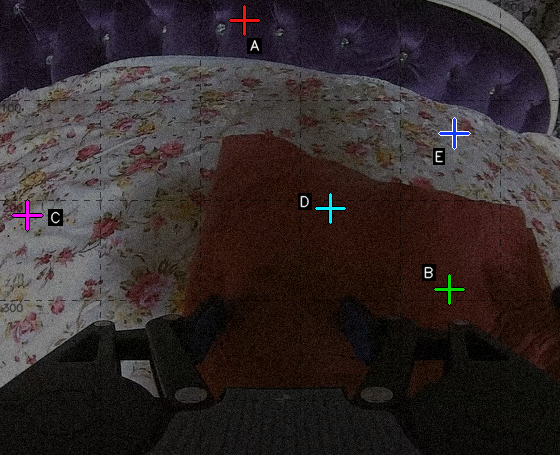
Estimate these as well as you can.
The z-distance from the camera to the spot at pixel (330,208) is 18 centimeters.
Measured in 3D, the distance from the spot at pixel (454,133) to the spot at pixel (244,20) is 36 centimeters.
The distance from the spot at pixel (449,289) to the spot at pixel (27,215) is 33 centimeters.
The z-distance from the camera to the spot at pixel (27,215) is 21 centimeters.
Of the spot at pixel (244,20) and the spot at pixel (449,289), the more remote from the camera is the spot at pixel (244,20).
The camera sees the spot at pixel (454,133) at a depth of 39 centimeters.
